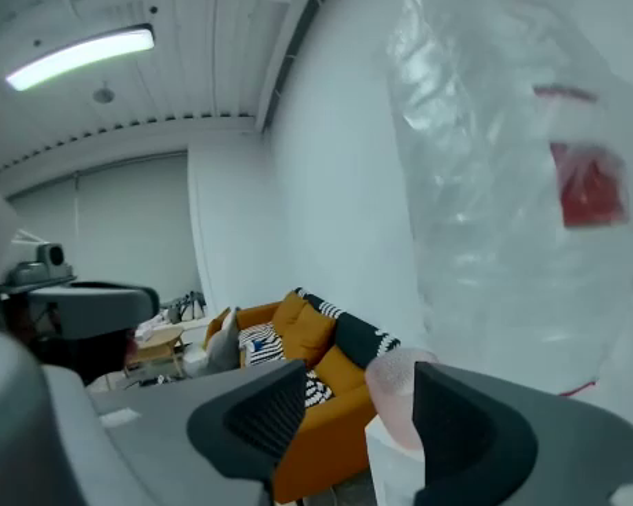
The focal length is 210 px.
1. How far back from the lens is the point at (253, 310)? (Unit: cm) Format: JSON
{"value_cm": 211.4}
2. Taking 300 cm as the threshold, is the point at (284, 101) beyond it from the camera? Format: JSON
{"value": false}
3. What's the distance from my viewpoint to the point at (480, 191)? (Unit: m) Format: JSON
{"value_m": 0.123}
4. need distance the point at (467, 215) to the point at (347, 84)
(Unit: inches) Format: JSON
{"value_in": 42.9}
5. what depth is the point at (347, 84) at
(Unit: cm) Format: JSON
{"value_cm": 87.0}
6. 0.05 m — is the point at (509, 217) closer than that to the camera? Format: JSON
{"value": false}
